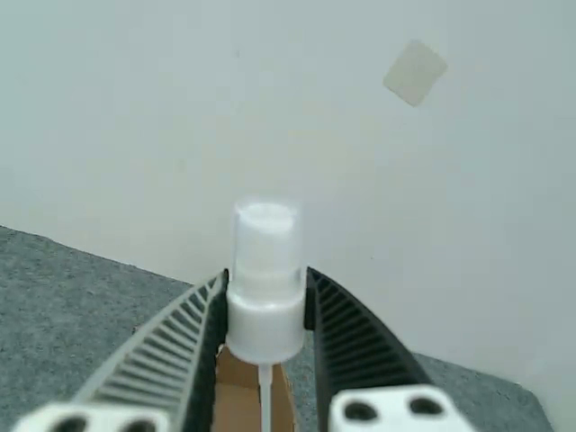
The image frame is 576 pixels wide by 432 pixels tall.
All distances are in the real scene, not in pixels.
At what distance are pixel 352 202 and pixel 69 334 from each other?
340 mm

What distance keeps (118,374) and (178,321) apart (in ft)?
0.071

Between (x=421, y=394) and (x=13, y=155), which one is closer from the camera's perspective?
(x=421, y=394)

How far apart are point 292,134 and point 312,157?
0.121ft

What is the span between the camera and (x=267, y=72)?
1.419 ft

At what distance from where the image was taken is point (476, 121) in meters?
0.467

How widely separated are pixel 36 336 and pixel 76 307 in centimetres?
4.5

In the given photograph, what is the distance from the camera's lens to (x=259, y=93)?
1.448 ft

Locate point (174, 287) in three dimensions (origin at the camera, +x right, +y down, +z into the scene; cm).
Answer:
(-12.8, 7.8, 46.2)

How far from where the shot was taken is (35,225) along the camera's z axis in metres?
0.495

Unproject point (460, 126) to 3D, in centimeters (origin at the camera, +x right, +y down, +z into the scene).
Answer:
(20.0, -10.7, 47.0)

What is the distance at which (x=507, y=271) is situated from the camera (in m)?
0.575

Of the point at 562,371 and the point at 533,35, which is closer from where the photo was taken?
the point at 533,35

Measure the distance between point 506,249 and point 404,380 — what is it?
1.795ft

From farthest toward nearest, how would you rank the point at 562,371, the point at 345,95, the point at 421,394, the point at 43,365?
the point at 562,371, the point at 345,95, the point at 43,365, the point at 421,394

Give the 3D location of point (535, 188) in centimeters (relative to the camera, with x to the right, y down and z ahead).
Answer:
(31.0, -3.8, 50.9)

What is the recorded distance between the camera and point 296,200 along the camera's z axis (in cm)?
51.2

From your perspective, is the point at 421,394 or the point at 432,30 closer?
the point at 421,394

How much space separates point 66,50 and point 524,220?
22.45 inches

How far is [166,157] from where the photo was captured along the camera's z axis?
0.471 metres

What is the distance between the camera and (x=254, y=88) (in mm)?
438

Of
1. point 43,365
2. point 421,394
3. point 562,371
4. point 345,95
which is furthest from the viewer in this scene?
point 562,371

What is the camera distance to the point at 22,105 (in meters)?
0.428
